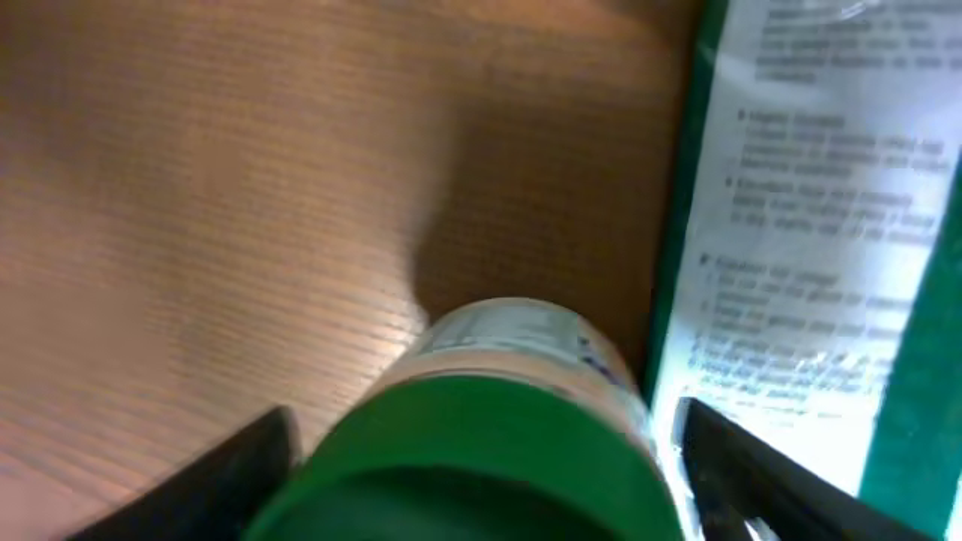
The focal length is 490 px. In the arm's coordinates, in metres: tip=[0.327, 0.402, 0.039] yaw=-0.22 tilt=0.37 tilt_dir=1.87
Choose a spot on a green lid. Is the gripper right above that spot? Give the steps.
Green lid: at (496, 442)
Spot straight below the gripper: (506, 376)
Offset right in the picture ≈ 0.010 m (measured parallel to the ground, though from here the point appears left of the landing spot)
Offset up in the picture ≈ 0.019 m (measured parallel to the ground, though from here the point appears below the landing spot)
Picture right, in the arm's axes = (cos(yaw), sin(yaw)) = (cos(-0.22), sin(-0.22)) = (0.976, -0.218)
Picture up, in the arm's axes = (-sin(yaw), cos(yaw)) = (0.218, 0.976)
Move = offset right × picture right + offset up × picture up = 0.010 × (0.976, -0.218) + 0.019 × (0.218, 0.976) = (0.014, 0.016) m
Target = tip + move = (0.327, 0.402) + (0.014, 0.016) = (0.341, 0.418) m
Distance to move = √(0.014² + 0.016²) = 0.021 m
Lined up (within 0.02 m)? 0.021 ≥ 0.02, so no
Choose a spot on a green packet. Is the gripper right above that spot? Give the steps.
Green packet: at (813, 226)
Spot straight below the gripper: (506, 376)
Offset right in the picture ≈ 0.068 m
Offset up in the picture ≈ 0.043 m
Picture right, in the arm's axes = (cos(yaw), sin(yaw)) = (cos(-0.22), sin(-0.22)) = (0.976, -0.218)
Picture up, in the arm's axes = (-sin(yaw), cos(yaw)) = (0.218, 0.976)
Move = offset right × picture right + offset up × picture up = 0.068 × (0.976, -0.218) + 0.043 × (0.218, 0.976) = (0.076, 0.027) m
Target = tip + move = (0.327, 0.402) + (0.076, 0.027) = (0.403, 0.429) m
Distance to move = √(0.076² + 0.027²) = 0.081 m
Lined up (within 0.02 m)? 0.081 ≥ 0.02, so no
